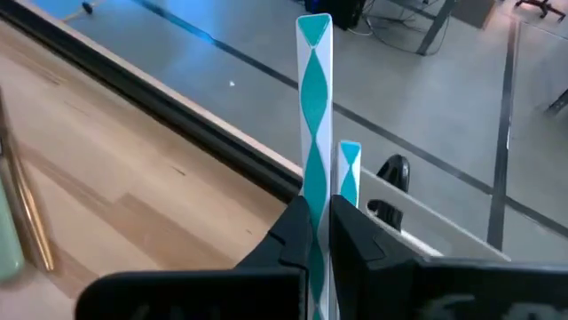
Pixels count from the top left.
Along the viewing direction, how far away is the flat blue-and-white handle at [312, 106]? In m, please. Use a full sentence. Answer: The camera sees the flat blue-and-white handle at [312, 106] at a depth of 0.093 meters.
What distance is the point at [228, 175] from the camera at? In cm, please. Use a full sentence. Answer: The camera is separated from the point at [228, 175] by 25.9 centimeters.
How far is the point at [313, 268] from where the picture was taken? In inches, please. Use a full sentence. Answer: The distance between the lens and the point at [313, 268] is 3.7 inches.
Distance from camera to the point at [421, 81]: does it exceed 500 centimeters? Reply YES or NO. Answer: NO.
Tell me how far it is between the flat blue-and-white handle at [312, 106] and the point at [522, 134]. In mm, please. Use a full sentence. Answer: The flat blue-and-white handle at [312, 106] and the point at [522, 134] are 2656 millimeters apart.
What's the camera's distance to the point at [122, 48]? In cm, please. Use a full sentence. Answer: The camera is separated from the point at [122, 48] by 176.9 centimeters.
